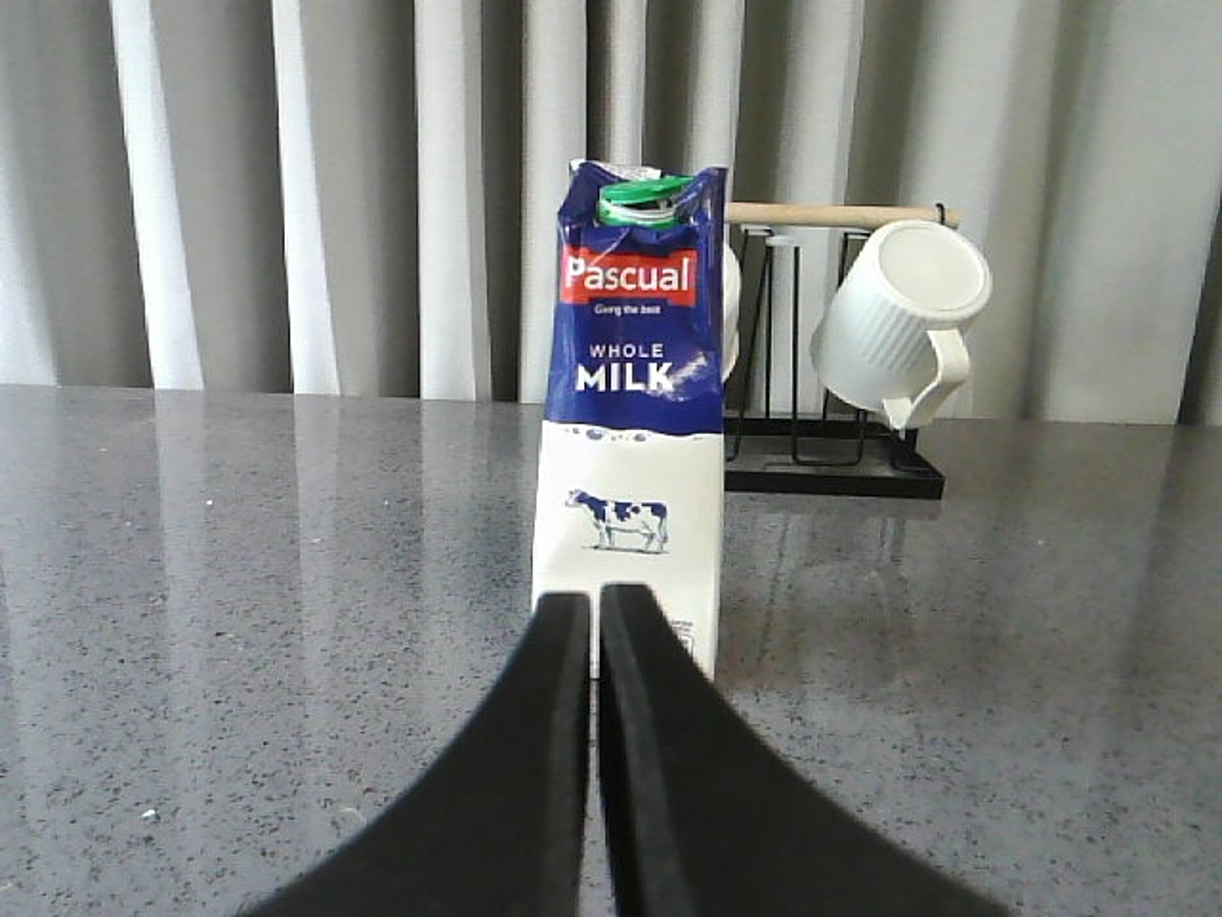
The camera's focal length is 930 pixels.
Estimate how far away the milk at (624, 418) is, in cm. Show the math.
Physical span ≈ 6.4 cm
Endpoints: (545, 414), (723, 423)
Span in pixels = √((723 − 545)² + (423 − 414)²) = 178 px
Distance from the camera = focal length × physical span ÷ span in pixels = 930 × 6.4 ÷ 178 = 33.4 cm
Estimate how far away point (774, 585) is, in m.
0.465
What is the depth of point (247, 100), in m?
0.740
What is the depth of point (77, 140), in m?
0.741
